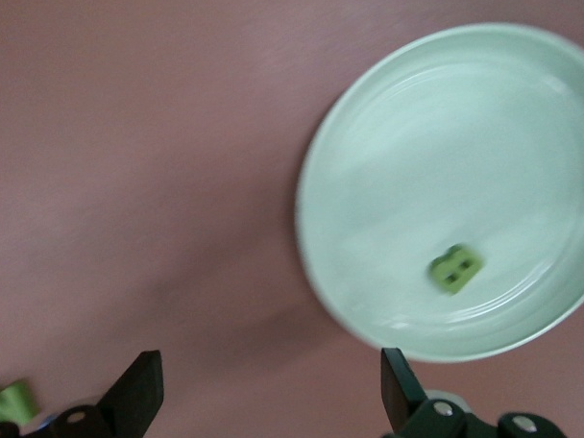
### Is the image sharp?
No, it's somewhat soft and blurry.

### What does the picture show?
A pale green plate with a small green B-shaped piece on it sits on a brownish-pink surface, with black gripper fingers at the bottom edge and another green object at the lower left.

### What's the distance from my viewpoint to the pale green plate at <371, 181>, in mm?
230 millimeters

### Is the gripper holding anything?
No, nothing is visible between its open fingers.

